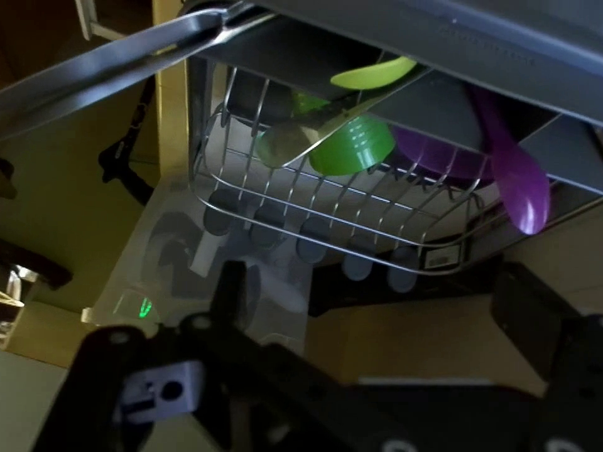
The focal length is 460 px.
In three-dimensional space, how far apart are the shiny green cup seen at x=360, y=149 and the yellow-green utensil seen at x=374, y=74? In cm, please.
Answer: Roughly 13.0cm.
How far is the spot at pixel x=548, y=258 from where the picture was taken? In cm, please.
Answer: The spot at pixel x=548, y=258 sits about 62.8cm away.
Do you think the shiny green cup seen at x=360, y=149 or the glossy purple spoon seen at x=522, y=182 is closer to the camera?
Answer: the glossy purple spoon
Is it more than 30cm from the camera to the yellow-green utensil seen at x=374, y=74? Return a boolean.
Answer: False
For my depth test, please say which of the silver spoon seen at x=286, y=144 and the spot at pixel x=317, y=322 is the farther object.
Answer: The spot at pixel x=317, y=322.
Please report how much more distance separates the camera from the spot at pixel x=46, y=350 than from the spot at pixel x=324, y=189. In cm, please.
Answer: 48.6cm, approximately.
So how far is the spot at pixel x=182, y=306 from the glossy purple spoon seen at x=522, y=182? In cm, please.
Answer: Close to 48.8cm.
